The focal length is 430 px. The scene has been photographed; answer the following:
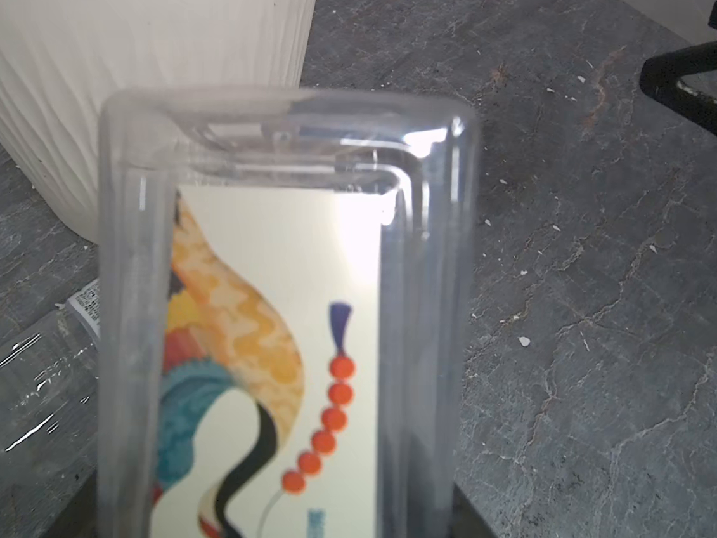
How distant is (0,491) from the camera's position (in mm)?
226

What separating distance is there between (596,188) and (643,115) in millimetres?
132

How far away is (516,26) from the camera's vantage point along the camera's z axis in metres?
0.55

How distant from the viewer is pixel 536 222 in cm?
40.7

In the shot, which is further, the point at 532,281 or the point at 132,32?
the point at 532,281

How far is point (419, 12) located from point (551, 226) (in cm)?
30.1

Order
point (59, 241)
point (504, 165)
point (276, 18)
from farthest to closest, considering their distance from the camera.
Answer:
point (504, 165) → point (59, 241) → point (276, 18)

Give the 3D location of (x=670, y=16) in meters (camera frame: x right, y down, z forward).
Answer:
(0.409, -0.321, 0.641)

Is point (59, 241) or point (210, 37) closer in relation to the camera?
point (210, 37)

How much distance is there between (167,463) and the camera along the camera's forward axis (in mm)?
59

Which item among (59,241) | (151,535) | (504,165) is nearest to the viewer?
(151,535)

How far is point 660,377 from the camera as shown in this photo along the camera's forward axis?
364mm

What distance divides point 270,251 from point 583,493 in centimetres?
31.9

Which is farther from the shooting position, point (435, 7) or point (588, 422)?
point (435, 7)

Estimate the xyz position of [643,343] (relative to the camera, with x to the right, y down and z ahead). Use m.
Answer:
(0.203, 0.048, 0.374)

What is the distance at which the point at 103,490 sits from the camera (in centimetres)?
5.9

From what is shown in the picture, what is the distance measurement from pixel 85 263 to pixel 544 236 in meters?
0.38

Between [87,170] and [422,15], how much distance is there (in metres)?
0.46

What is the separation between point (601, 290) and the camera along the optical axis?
388 mm

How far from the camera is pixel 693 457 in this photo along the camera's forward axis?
1.121 feet

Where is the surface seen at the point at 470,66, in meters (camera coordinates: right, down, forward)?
(0.121, -0.214, 0.494)

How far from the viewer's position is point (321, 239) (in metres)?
0.06

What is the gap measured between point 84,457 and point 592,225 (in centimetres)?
42.8
